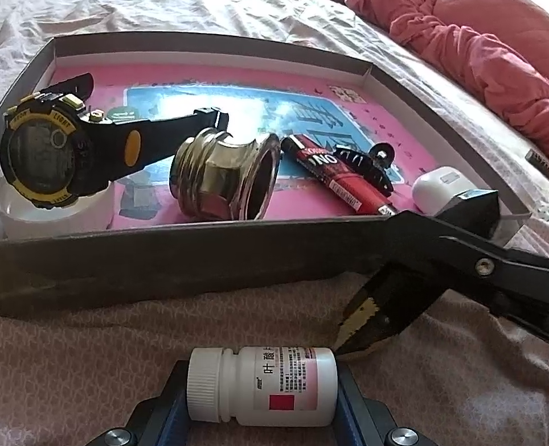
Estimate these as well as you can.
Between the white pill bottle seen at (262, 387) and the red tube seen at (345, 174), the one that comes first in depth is the white pill bottle.
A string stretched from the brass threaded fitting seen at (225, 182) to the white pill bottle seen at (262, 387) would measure 6.8 centimetres.
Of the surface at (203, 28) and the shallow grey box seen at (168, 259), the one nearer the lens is the shallow grey box seen at (168, 259).
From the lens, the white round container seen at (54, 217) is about 10.5 centimetres away.
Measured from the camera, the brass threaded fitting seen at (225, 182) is 11.9 centimetres away.
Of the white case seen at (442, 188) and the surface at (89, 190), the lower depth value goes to the surface at (89, 190).
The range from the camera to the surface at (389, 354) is 13.7 centimetres.
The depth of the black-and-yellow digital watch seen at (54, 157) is 10.3 centimetres.
